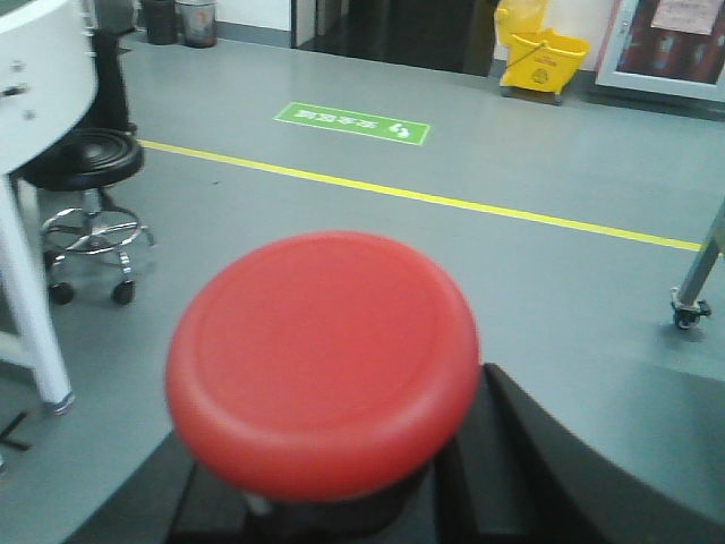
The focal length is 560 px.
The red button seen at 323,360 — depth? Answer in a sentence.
It's 3 inches away.

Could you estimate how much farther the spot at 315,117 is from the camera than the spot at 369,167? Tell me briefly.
Something like 18 inches.

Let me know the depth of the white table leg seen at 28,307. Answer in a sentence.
The depth is 47 inches.

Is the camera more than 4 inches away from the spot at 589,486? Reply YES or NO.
NO.

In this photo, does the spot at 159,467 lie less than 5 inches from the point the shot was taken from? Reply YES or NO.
YES.

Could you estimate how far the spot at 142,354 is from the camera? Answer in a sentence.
I'd estimate 60 inches.

